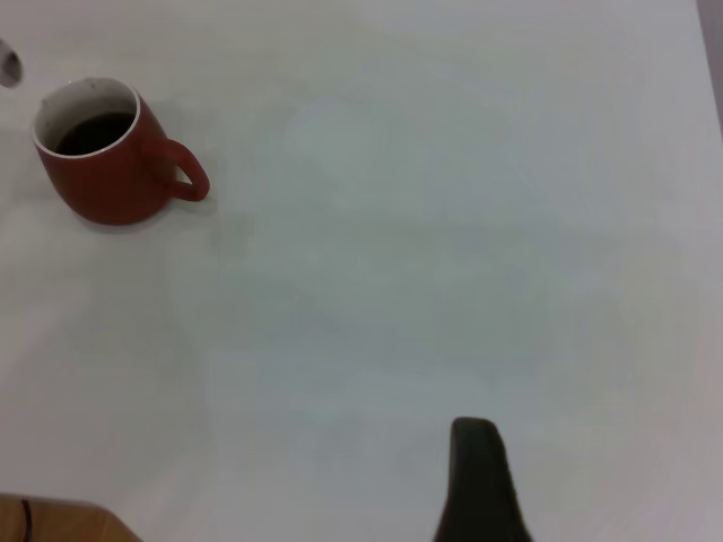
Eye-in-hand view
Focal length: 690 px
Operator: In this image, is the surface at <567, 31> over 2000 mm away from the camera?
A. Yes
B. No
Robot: B
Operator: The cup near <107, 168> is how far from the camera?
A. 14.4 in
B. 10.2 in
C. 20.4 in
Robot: C
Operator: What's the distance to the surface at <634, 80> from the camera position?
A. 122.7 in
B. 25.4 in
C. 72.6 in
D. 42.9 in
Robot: B
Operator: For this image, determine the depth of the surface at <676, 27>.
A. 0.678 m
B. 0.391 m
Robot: A
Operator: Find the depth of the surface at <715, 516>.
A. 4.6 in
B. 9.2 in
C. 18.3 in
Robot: C
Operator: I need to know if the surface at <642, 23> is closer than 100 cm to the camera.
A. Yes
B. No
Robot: A
